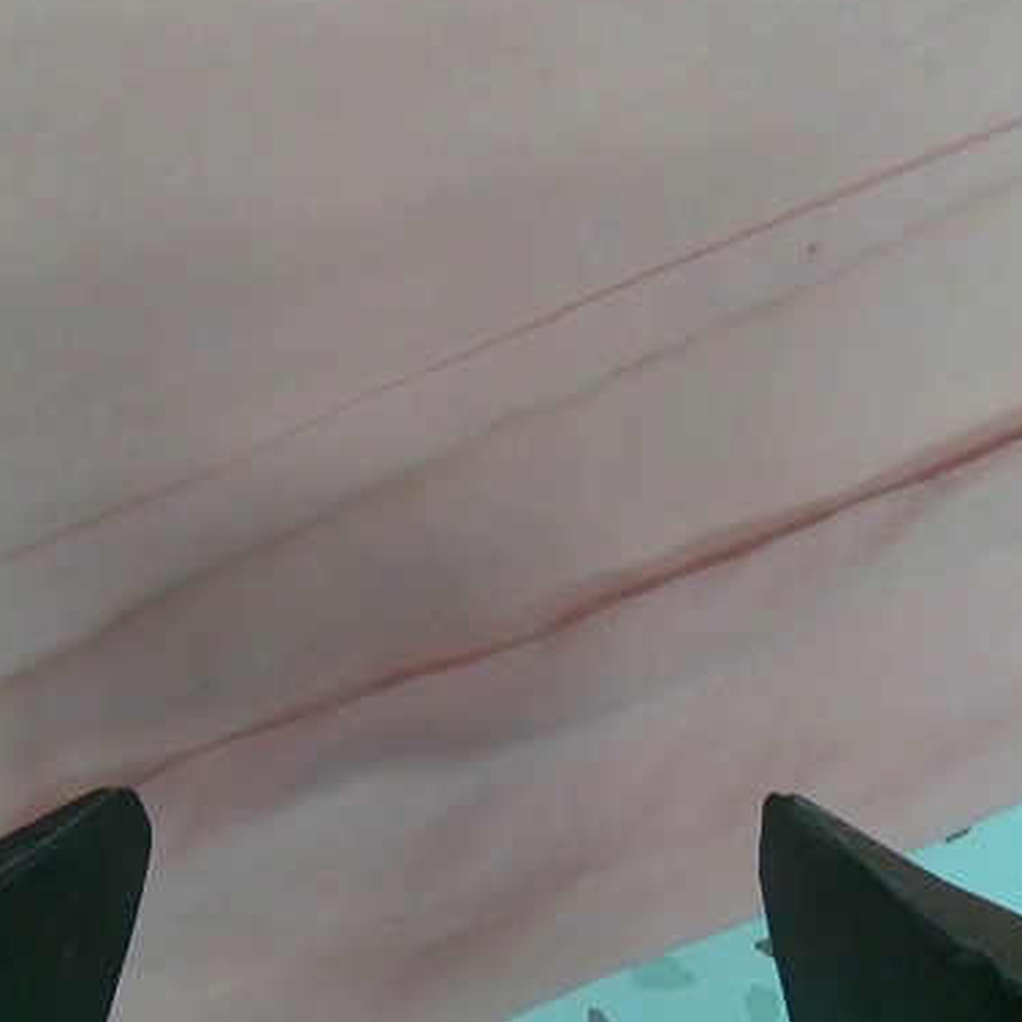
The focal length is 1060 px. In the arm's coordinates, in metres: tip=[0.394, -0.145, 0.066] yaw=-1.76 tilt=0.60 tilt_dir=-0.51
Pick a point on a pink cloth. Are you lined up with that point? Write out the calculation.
Pink cloth: pixel (464, 435)
Spot straight below the gripper: (399, 693)
Offset right in the picture ≈ 0.012 m
Offset up in the picture ≈ 0.048 m
Picture right, in the arm's axes = (cos(yaw), sin(yaw)) = (cos(-1.76), sin(-1.76)) = (-0.188, -0.982)
Picture up, in the arm's axes = (-sin(yaw), cos(yaw)) = (0.982, -0.188)
Move = offset right × picture right + offset up × picture up = 0.012 × (-0.188, -0.982) + 0.048 × (0.982, -0.188) = (0.045, -0.021) m
Goal = tip + move = (0.394, -0.145) + (0.045, -0.021) = (0.439, -0.166) m
Length of the move = √(0.045² + (-0.021)²) = 0.050 m
Lined up (within 0.02 m)? 0.050 ≥ 0.02, so no
